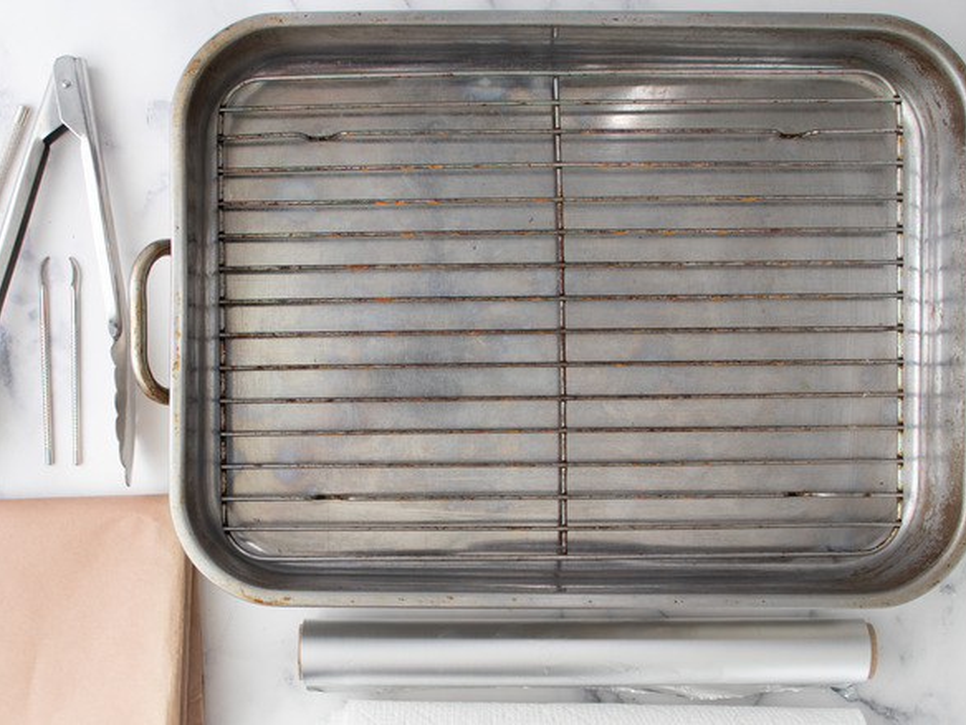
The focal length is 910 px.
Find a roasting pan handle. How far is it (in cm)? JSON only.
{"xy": [139, 320], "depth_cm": 44.7}
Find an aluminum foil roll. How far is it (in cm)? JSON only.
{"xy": [583, 654], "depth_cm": 48.4}
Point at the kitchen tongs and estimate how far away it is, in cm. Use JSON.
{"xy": [5, 255], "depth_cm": 49.6}
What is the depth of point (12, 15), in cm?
51.3
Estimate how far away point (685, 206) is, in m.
0.480
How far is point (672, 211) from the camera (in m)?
0.481
